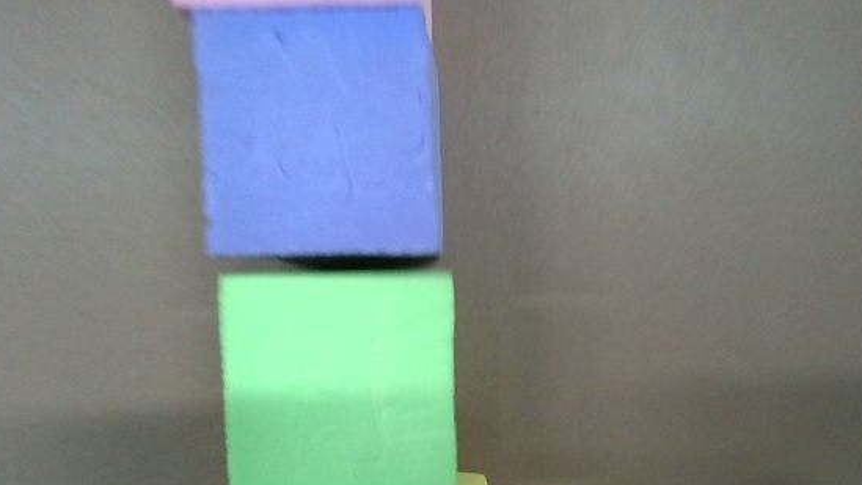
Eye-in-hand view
Verify: width of the purple block > 0.07 metres?
A. Yes B. No
-> B
How far away from the viewer does the purple block sit?
A. 0.069 metres B. 0.034 metres C. 0.290 metres D. 0.142 metres
-> D
